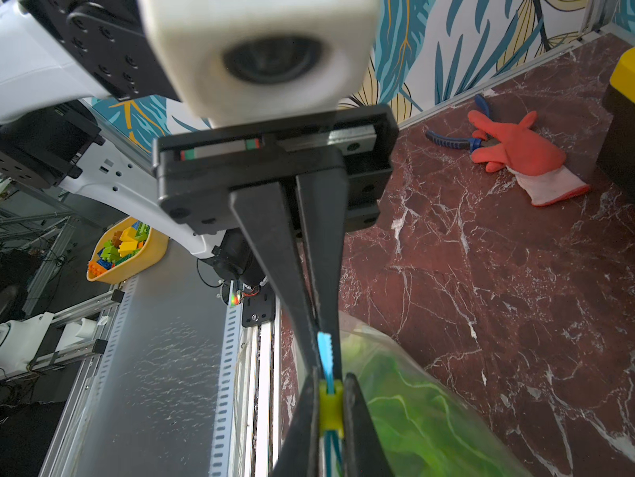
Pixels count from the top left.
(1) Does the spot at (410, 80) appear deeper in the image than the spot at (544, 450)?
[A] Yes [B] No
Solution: [A] Yes
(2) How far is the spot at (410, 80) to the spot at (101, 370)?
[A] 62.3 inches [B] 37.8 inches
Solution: [B] 37.8 inches
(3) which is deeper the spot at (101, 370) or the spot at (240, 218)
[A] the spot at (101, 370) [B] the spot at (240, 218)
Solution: [A] the spot at (101, 370)
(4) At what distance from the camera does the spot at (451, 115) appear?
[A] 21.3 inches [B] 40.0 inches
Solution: [A] 21.3 inches
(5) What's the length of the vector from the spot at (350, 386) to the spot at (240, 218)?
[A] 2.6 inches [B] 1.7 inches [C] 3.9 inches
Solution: [A] 2.6 inches
